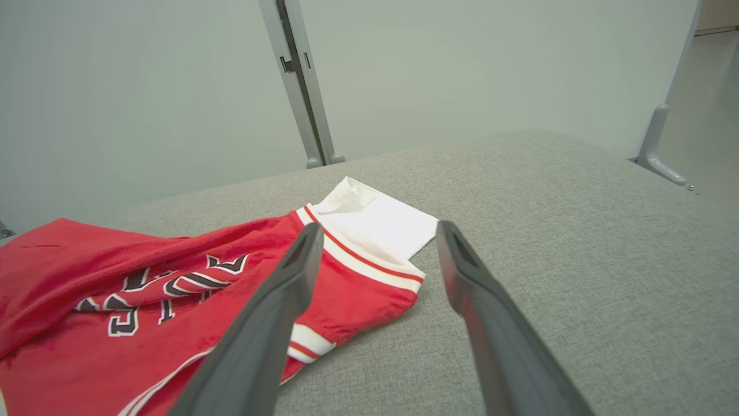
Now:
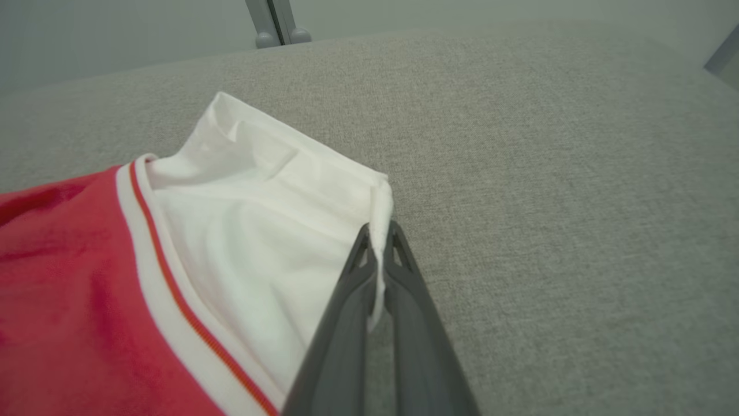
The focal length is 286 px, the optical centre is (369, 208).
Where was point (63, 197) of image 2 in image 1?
[271, 224]
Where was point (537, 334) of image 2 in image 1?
[492, 250]
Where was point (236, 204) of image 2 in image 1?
[357, 216]
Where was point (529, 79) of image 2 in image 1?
[484, 163]
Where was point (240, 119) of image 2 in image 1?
[353, 185]
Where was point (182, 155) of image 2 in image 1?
[326, 202]
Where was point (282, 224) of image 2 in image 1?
[378, 221]
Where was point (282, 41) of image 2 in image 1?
[324, 162]
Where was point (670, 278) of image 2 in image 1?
[552, 228]
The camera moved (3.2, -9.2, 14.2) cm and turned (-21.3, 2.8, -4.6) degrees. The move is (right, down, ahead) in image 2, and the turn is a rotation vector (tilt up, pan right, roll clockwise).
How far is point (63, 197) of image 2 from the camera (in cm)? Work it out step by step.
Match in image 1: (271, 224)
Lens distortion: too large to triangulate
Depth by eye ≈ 12.8 cm
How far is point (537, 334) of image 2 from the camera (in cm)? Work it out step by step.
Match in image 1: (492, 250)
Lens distortion: small
Corrected for the turn = (492, 250) rotated by (21.3, -2.8, 4.6) degrees = (477, 152)
Parallax in y = 152 - 334 = -182 px
Pixels from centre = 152 - 208 = -56 px
Depth = (focal length * move down - pixels from centre * move ahead) / parallax = (286 * (-9.2) - (-56) * 14.2) / (-182) = (-2631.2 - (-795.2)) / (-182) = -1836 / (-182) = 10.1 cm
